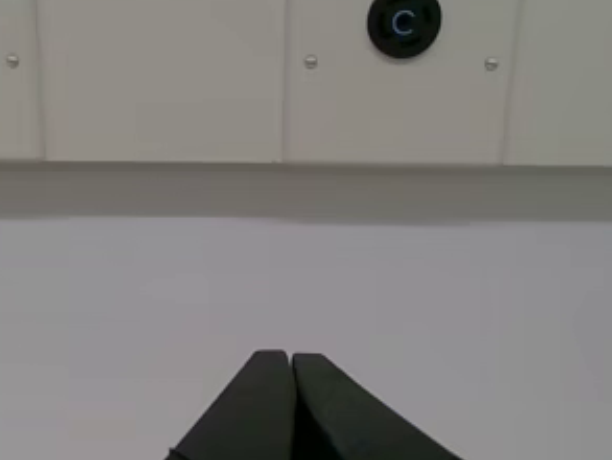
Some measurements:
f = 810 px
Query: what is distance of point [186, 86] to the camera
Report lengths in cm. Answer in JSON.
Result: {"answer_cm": 44.9}
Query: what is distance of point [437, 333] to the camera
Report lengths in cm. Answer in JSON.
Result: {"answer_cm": 56.6}
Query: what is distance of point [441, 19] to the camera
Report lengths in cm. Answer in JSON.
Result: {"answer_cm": 45.4}
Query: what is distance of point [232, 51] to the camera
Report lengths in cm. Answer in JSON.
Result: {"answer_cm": 44.5}
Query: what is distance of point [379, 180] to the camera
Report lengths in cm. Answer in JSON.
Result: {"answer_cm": 52.5}
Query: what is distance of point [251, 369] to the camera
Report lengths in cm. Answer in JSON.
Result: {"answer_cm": 9.9}
